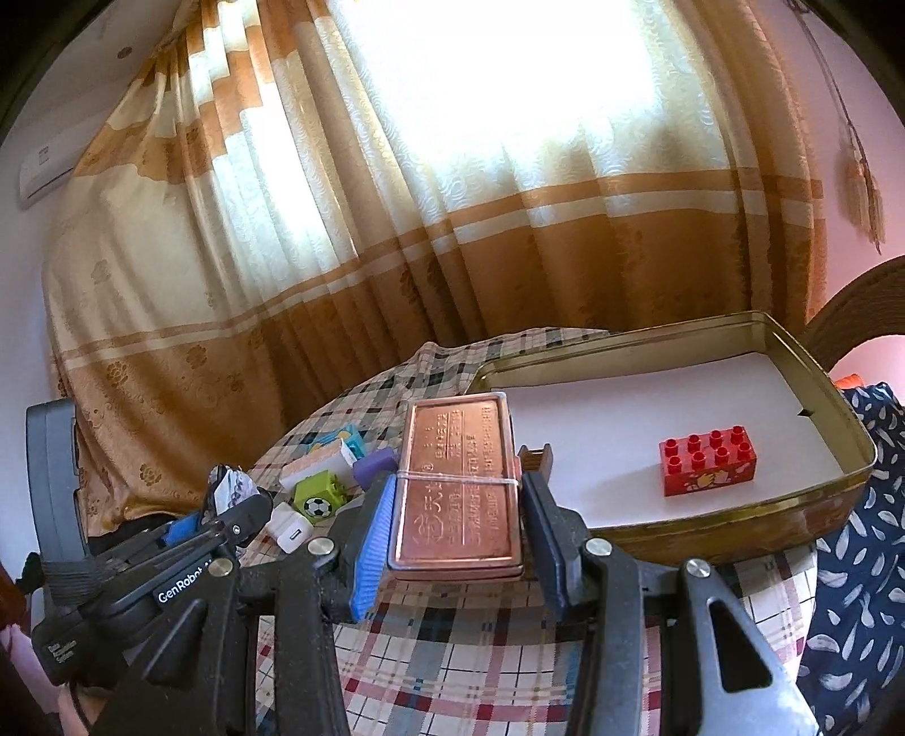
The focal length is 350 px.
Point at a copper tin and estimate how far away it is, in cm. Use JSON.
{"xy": [453, 530], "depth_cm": 10.2}
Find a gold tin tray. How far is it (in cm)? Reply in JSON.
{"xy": [740, 533], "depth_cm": 11.5}
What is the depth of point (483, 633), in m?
0.16
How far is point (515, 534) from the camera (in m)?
0.10
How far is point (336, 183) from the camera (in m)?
0.67
